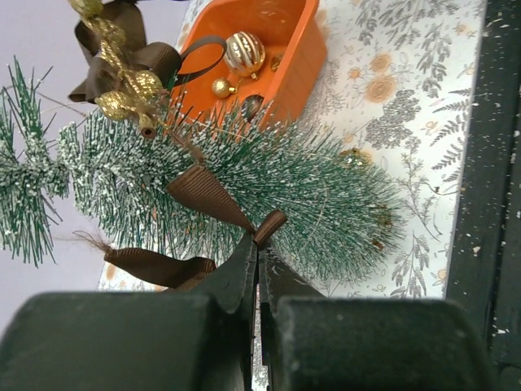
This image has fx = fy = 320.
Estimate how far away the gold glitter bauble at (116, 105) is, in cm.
13.6
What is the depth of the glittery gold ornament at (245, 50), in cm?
52.1
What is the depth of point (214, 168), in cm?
15.7
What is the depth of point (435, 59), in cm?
39.4
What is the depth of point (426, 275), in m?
0.334
